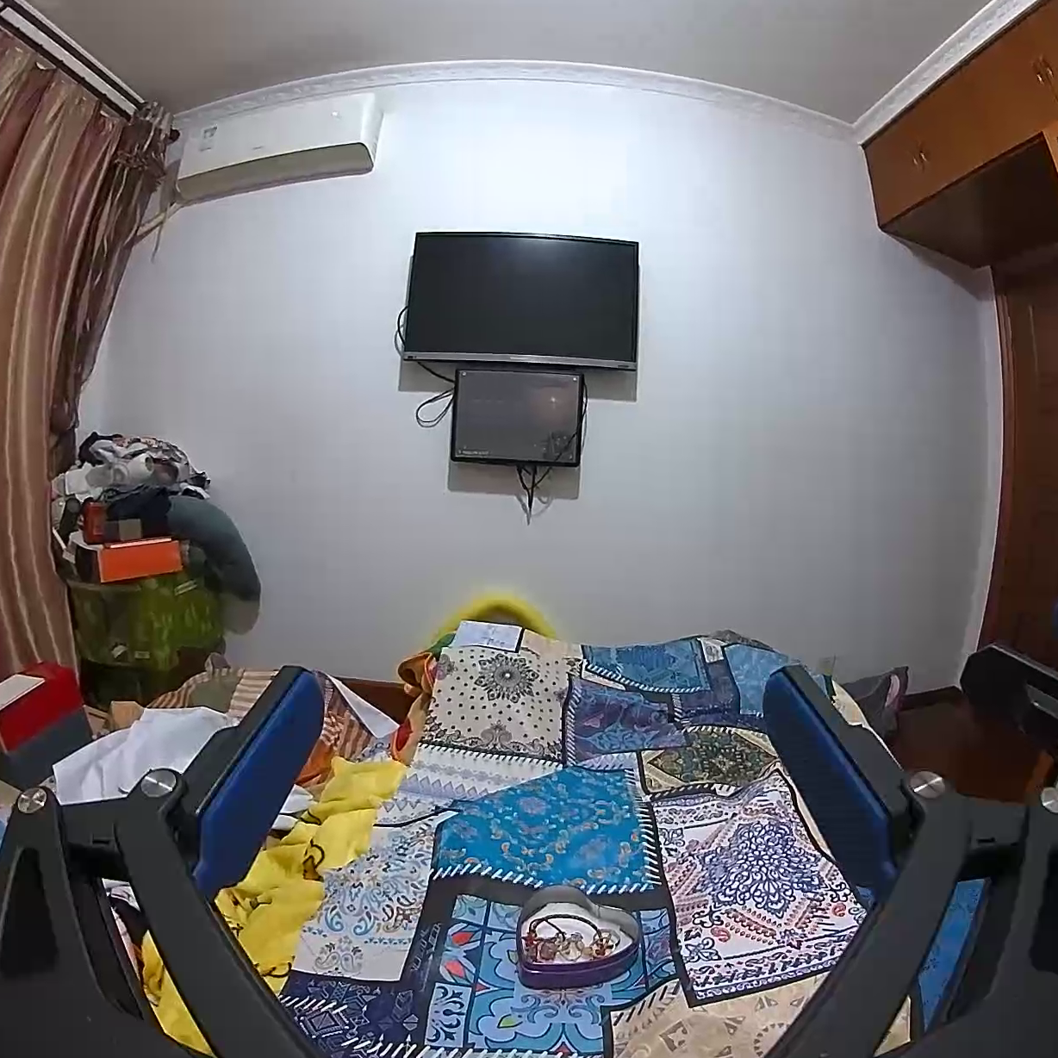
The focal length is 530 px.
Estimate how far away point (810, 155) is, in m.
1.59
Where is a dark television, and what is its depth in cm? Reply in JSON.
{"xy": [520, 300], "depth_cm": 156.1}
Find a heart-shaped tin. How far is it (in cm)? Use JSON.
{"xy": [579, 965], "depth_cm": 28.4}
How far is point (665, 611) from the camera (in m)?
1.75
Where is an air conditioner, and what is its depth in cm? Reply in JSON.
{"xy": [276, 146], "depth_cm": 138.9}
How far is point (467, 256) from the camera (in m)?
1.54
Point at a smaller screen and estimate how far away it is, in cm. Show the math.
Position in the image: (518, 417)
Endpoints: (452, 419), (583, 424)
Apparent size = √((583 - 452)² + (424 - 419)²) = 131 px
True size ≈ 40.4 cm
Depth = focal length · true size / apparent size = 530 · 40.4 / 131 = 163.5 cm
